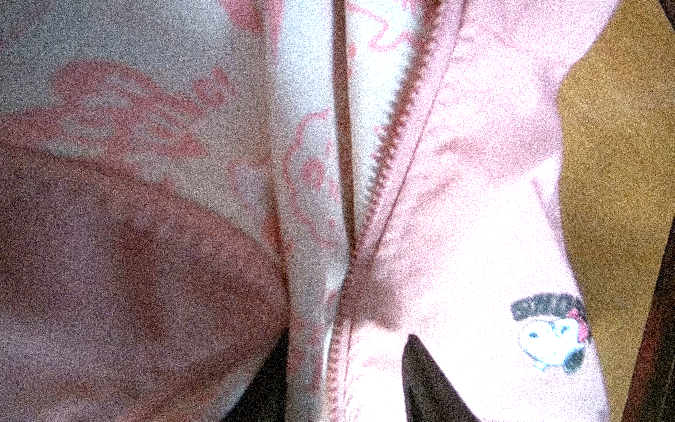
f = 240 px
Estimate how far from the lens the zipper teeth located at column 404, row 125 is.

Around 9.0 cm.

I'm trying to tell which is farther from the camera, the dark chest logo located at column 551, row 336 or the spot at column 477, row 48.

The dark chest logo located at column 551, row 336.

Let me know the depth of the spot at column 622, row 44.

Around 24.1 cm.

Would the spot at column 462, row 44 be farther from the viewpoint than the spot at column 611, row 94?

No.

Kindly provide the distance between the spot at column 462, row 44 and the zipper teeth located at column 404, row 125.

Around 3.6 cm.

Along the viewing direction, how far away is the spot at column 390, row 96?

Around 8.7 cm.

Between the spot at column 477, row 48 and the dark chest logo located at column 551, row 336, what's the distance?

Around 14.6 cm.

